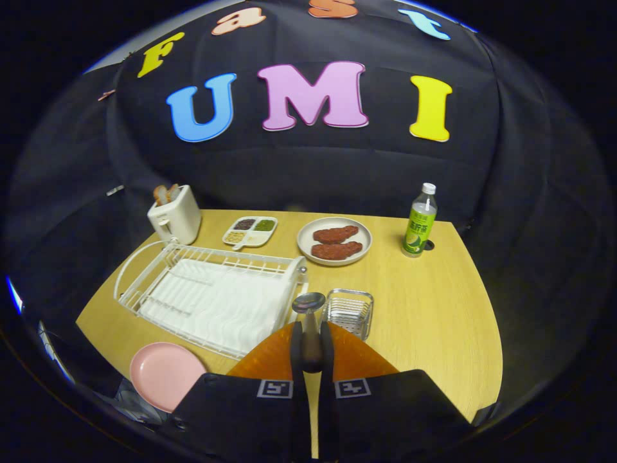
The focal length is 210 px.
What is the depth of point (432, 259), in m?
0.488
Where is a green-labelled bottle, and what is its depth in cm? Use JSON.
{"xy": [420, 221], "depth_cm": 43.8}
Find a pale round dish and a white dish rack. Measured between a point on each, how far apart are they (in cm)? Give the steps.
Pale round dish: pixel (335, 241), depth: about 56.4 cm
White dish rack: pixel (213, 292), depth: about 42.9 cm
Offset in the image plane: about 31.7 cm
Depth offset = 56.4 - 42.9 = 13.5 cm
Straight-line distance = sqrt(offset in the image plane^2 + depth offset^2) = sqrt(31.7^2 + 13.5^2) = 34.5 cm
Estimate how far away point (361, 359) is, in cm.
8.8
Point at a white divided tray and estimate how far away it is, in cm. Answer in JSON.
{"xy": [250, 231], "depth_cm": 62.6}
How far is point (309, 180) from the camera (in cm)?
73.5
